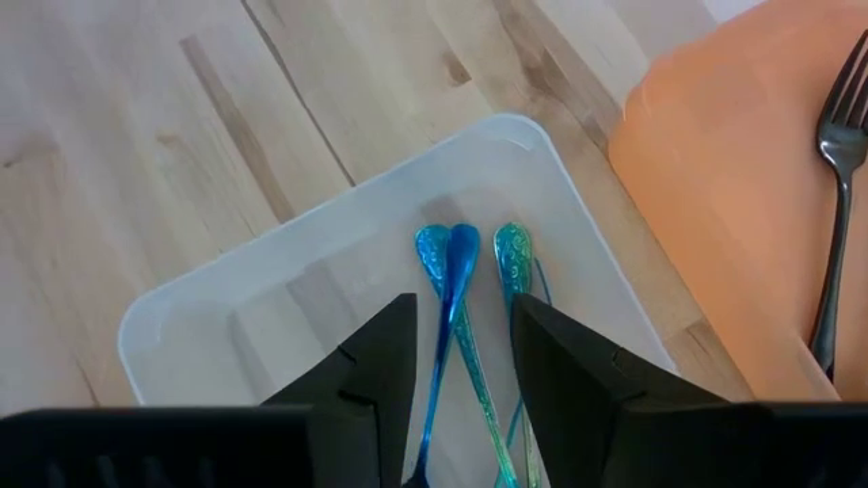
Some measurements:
<question>Seen through the front of a slide of this image, which side holds the slim dark handle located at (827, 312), left or right?</question>
<answer>right</answer>
<question>Would the horizontal pixel coordinate of the centre be smaller than that of the slim dark handle?</question>
<answer>yes</answer>
